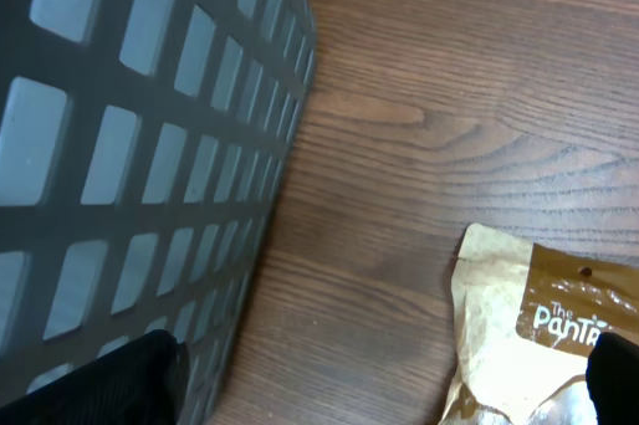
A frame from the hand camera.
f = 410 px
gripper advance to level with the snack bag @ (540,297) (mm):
123
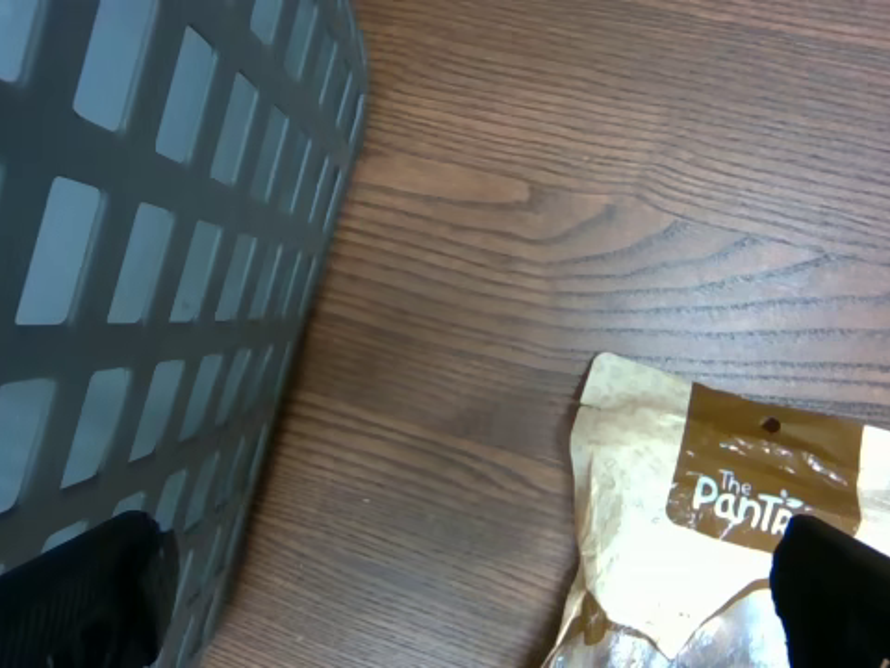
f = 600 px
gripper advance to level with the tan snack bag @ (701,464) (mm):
122
